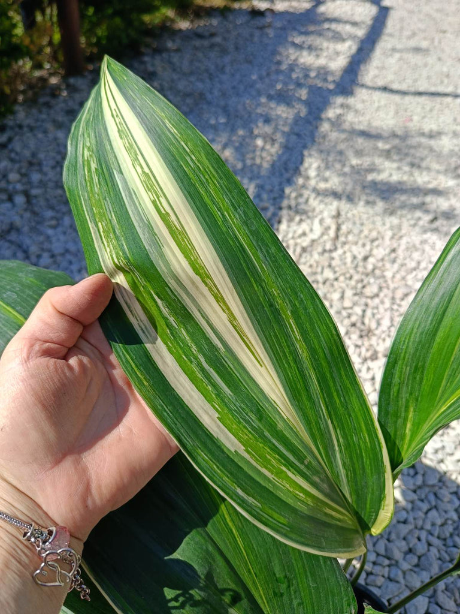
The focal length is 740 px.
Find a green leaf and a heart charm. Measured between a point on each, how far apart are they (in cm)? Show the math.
Green leaf: pixel (222, 324), depth ≈ 36.8 cm
Heart charm: pixel (56, 568), depth ≈ 35.2 cm
Difference across the image ≈ 14.0 cm
Depth difference = 36.8 - 35.2 = 1.6 cm
Distance = √(difference across the image² + depth difference²) = √(14.0² + 1.6²) = 14.1 cm
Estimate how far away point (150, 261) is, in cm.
36.5
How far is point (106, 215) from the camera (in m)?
0.369
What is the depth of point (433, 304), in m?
0.373
